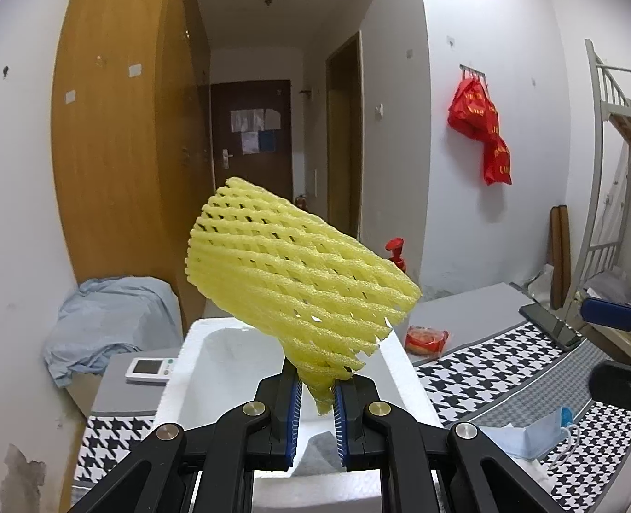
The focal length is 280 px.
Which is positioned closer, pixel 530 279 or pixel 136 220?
pixel 136 220

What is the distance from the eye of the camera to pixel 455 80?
1136 millimetres

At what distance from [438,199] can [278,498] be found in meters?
1.472

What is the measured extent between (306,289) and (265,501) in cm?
10.5

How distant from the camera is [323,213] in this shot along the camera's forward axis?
310.5 centimetres

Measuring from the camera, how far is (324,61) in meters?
2.434

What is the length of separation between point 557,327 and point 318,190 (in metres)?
2.947

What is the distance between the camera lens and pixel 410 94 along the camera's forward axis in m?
1.312

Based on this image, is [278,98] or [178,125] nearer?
[178,125]

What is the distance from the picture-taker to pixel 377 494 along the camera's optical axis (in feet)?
0.322

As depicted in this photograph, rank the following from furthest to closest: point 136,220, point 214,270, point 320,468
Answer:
point 136,220 → point 320,468 → point 214,270

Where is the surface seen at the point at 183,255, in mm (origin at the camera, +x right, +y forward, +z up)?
(-747, 1491, 14)

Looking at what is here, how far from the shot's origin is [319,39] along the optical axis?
8.146 ft

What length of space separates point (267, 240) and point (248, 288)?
0.020 m

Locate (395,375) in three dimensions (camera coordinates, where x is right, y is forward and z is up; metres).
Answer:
(0.056, 0.180, -0.082)

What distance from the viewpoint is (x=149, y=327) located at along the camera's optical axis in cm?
97.3

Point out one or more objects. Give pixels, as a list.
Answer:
- yellow foam net (299, 278)

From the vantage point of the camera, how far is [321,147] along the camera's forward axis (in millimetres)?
2880
